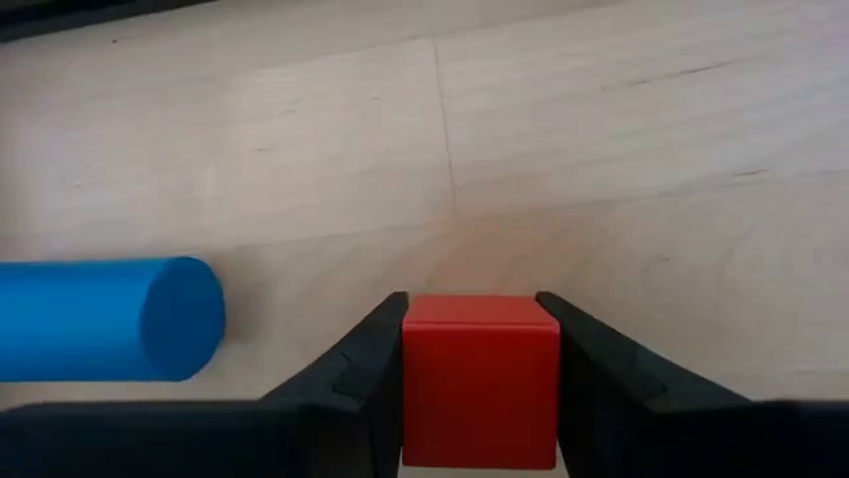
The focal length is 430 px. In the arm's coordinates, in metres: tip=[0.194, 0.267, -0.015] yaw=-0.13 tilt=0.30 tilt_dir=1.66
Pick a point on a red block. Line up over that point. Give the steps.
Red block: at (479, 379)
Where the gripper would land: (467, 318)
Offset right in the picture ≈ 0.001 m
Offset up in the picture ≈ -0.002 m
Picture right, in the arm's axes = (cos(yaw), sin(yaw)) = (cos(-0.13), sin(-0.13)) = (0.992, -0.130)
Picture up, in the arm's axes = (-sin(yaw), cos(yaw)) = (0.130, 0.992)
Move = offset right · picture right + offset up · picture up = 0.001 · (0.992, -0.130) + (-0.002) · (0.130, 0.992) = (0.001, -0.002) m
New position = tip + move = (0.194, 0.267) + (0.001, -0.002) = (0.195, 0.265) m
Length of the move = √(0.001² + (-0.002)²) = 0.002 m
Lined up already (within 0.02 m)? 0.002 < 0.02, so yes
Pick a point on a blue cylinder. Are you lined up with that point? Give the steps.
Blue cylinder: at (108, 319)
Where the gripper would land: (467, 318)
Offset right in the picture ≈ -0.068 m
Offset up in the picture ≈ 0.006 m
Picture right, in the arm's axes = (cos(yaw), sin(yaw)) = (cos(-0.13), sin(-0.13)) = (0.992, -0.130)
Picture up, in the arm's axes = (-sin(yaw), cos(yaw)) = (0.130, 0.992)
Move = offset right · picture right + offset up · picture up = -0.068 · (0.992, -0.130) + 0.006 · (0.130, 0.992) = (-0.067, 0.015) m
New position = tip + move = (0.194, 0.267) + (-0.067, 0.015) = (0.127, 0.282) m
Length of the move = √((-0.067)² + 0.015²) = 0.069 m
Lined up (within 0.02 m)? 0.069 ≥ 0.02, so no
